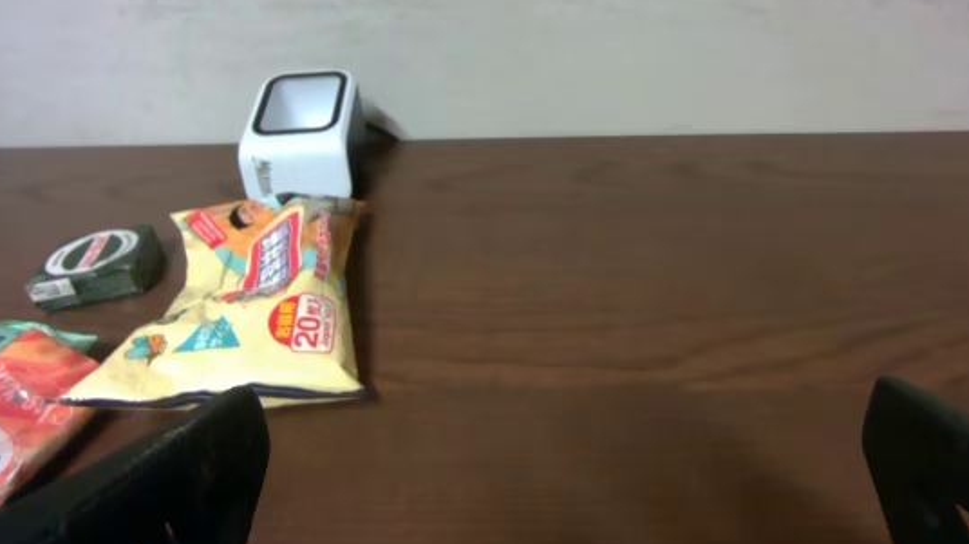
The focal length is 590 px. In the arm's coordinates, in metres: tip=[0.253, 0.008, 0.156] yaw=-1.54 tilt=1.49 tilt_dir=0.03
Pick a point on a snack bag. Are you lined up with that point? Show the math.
Snack bag: at (255, 311)
Spot straight below the gripper: below the image
Error right in the image ≈ -0.165 m
Error up in the image ≈ 0.181 m
Image right, in the arm's axes = (cos(yaw), sin(yaw)) = (cos(-1.54), sin(-1.54)) = (0.031, -1.000)
Image up, in the arm's axes = (-sin(yaw), cos(yaw)) = (1.000, 0.031)
Move = error right × image right + error up × image up = -0.165 × (0.031, -1.000) + 0.181 × (1.000, 0.031) = (0.176, 0.171) m
New position = tip + move = (0.253, 0.008) + (0.176, 0.171) = (0.429, 0.179) m
Distance to move = √(0.176² + 0.171²) = 0.245 m
Lined up (within 0.02 m)? 0.245 ≥ 0.02, so no
